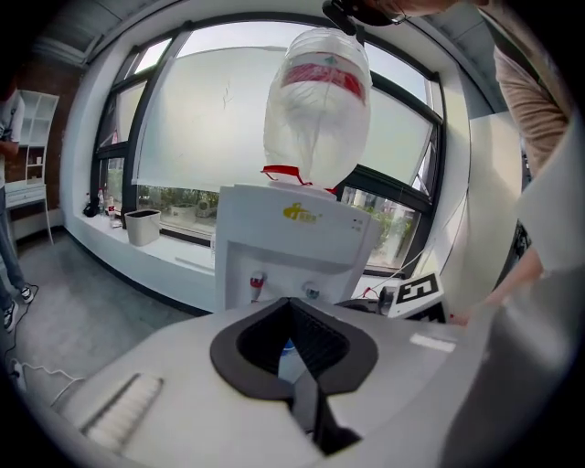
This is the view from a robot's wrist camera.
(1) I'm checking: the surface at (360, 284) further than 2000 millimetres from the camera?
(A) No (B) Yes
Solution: (A) No
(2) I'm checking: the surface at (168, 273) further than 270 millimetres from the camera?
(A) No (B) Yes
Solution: (B) Yes
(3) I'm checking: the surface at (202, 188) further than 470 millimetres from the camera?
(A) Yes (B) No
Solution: (A) Yes
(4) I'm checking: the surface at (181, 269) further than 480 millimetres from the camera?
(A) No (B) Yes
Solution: (B) Yes
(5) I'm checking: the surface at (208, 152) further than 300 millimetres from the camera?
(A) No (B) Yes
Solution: (B) Yes
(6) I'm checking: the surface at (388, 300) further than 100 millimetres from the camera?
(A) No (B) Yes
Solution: (B) Yes
